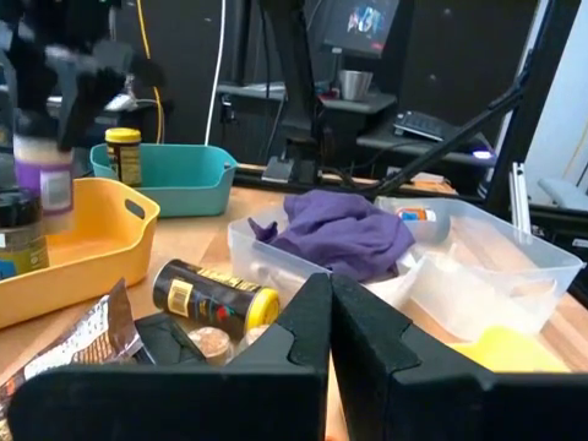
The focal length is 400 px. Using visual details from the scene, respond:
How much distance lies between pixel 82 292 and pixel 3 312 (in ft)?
0.210

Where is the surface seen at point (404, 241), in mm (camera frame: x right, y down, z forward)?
(114, 22, 413)

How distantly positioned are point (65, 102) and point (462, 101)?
2.776m

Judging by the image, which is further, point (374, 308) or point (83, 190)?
point (83, 190)

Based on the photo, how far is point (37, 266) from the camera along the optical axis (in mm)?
341

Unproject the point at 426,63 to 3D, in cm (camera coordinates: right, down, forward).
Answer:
(84.9, -100.9, 256.6)

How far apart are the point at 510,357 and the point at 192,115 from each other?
2.586 m

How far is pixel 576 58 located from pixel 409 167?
2.536m

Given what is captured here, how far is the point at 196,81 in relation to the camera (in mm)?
2547

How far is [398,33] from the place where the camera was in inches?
79.91

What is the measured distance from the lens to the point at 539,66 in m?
0.646

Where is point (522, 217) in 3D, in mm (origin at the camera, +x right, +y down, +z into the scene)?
(381, -5, 669)

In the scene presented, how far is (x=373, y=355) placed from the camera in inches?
2.59

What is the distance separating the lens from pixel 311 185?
0.758 m

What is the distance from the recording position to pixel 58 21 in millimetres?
316

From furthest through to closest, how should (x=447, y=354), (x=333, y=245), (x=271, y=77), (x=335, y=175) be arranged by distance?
1. (x=271, y=77)
2. (x=335, y=175)
3. (x=333, y=245)
4. (x=447, y=354)

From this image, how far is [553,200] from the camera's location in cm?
107.9

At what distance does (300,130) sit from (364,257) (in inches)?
14.79

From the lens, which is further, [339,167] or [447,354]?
[339,167]

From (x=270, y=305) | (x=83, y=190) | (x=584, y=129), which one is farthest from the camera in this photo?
(x=584, y=129)

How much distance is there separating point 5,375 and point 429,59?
2.770m

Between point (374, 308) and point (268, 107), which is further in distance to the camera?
point (268, 107)

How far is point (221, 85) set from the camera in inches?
45.80
